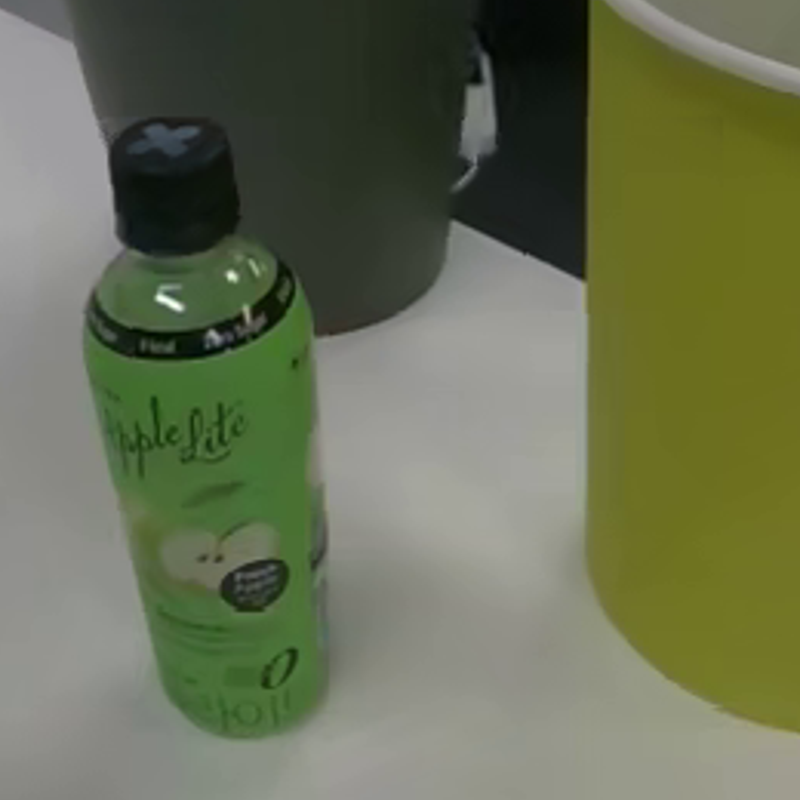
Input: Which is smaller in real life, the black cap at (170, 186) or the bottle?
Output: the black cap
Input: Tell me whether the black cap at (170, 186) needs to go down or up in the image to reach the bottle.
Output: down
